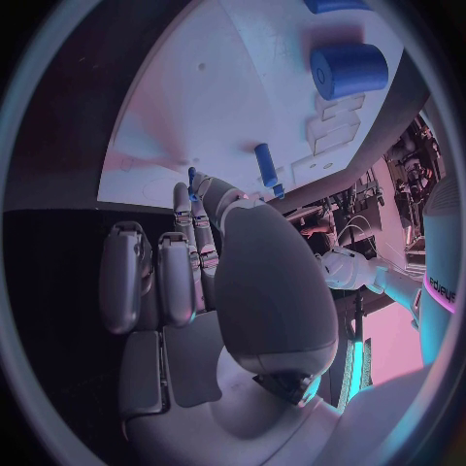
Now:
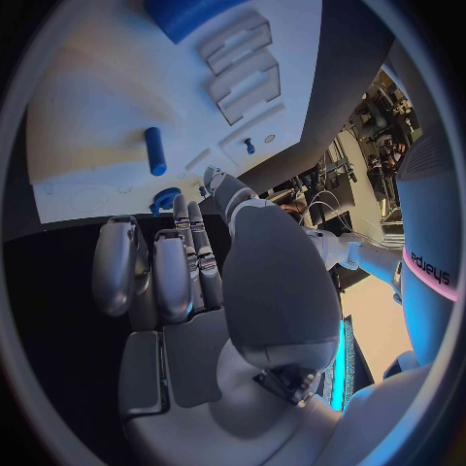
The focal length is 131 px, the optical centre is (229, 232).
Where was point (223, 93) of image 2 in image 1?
[322, 134]
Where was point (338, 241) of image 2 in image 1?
[367, 264]
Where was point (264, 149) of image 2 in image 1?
[320, 172]
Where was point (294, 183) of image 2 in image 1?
[324, 200]
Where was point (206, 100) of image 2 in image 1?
[302, 131]
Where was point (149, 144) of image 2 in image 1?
[261, 157]
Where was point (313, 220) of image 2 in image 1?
[340, 239]
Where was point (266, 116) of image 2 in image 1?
[333, 149]
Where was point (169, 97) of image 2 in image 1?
[282, 121]
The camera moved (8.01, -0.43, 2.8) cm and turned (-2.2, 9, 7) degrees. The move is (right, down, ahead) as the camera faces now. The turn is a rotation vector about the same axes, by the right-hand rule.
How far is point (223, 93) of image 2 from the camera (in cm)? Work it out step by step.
Match in image 1: (322, 134)
Lens distortion: too large to triangulate
Depth by eye ≈ 9.3 cm
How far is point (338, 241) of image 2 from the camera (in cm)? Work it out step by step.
Match in image 1: (367, 264)
Lens distortion: too large to triangulate
Depth by eye ≈ 36.3 cm
